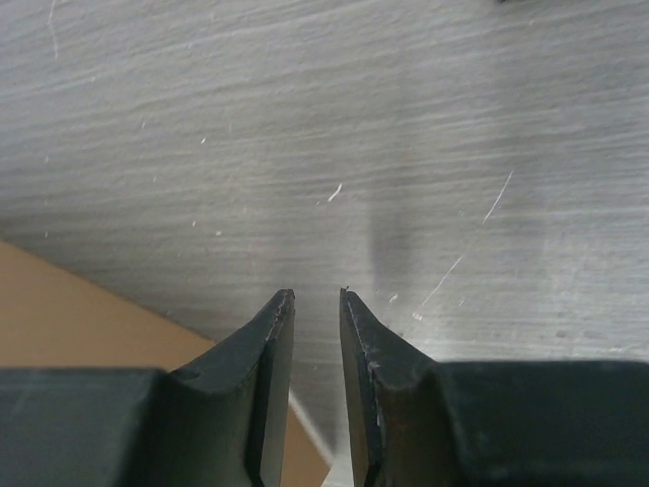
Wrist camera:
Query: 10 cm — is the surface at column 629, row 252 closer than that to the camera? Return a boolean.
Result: false
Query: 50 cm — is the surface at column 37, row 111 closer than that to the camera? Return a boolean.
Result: true
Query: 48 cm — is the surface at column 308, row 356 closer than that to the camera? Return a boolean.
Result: true
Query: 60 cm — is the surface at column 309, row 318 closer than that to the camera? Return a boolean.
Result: true
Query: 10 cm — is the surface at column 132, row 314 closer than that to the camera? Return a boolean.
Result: false
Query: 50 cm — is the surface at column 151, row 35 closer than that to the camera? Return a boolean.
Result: true
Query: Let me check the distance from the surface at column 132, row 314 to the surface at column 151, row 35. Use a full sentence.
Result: A straight line from the surface at column 132, row 314 to the surface at column 151, row 35 would be 20.0 cm long.
